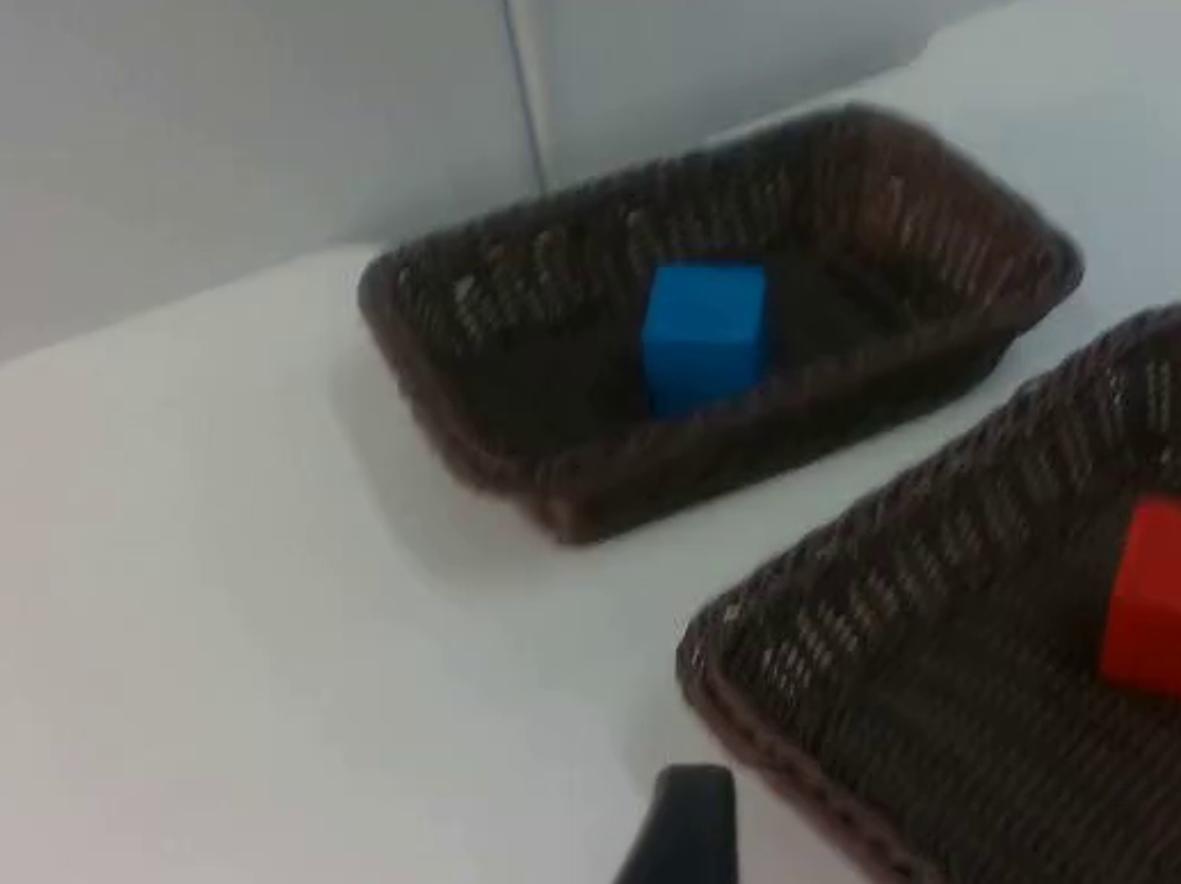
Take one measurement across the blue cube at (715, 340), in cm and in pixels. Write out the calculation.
True size ≈ 5.3 cm
Endpoints: (643, 340), (766, 340)
Size in the image = 766 − 643 = 123 px
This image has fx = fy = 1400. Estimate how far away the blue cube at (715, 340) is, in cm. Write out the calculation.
Distance from the camera = focal length × true size ÷ size in the image = 1400 × 5.3 ÷ 123 = 60.3 cm
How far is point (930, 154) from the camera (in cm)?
68.5
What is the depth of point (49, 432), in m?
0.688
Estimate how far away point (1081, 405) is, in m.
0.558
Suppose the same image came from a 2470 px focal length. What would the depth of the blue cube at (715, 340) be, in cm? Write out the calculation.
Distance from the camera = focal length × true size ÷ size in the image = 2470 × 5.3 ÷ 123 = 106.4 cm
